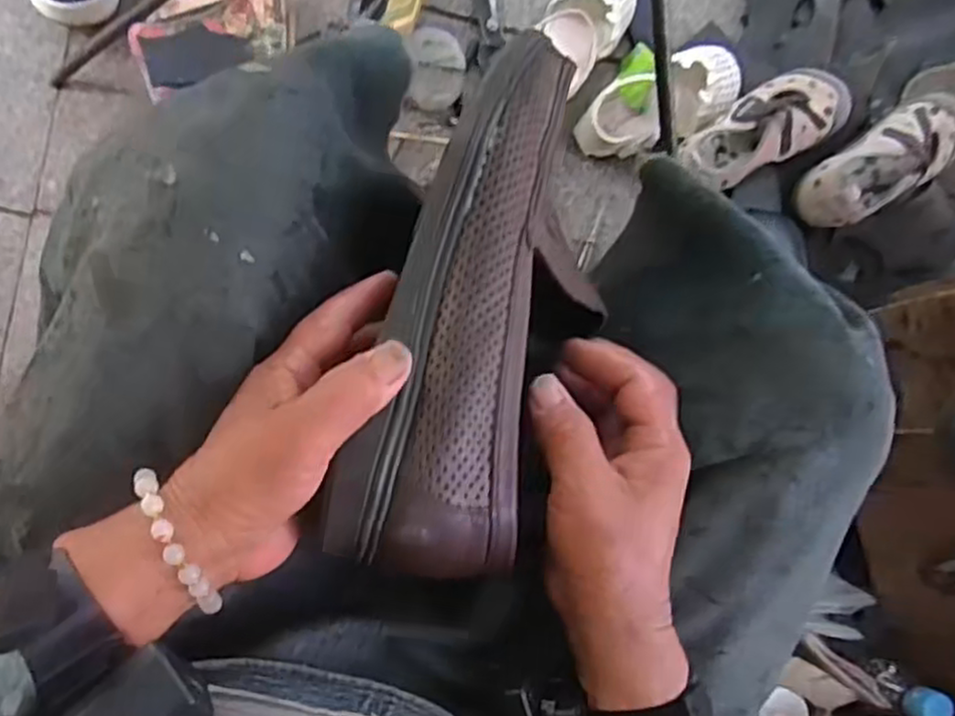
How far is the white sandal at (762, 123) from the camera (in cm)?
74.3
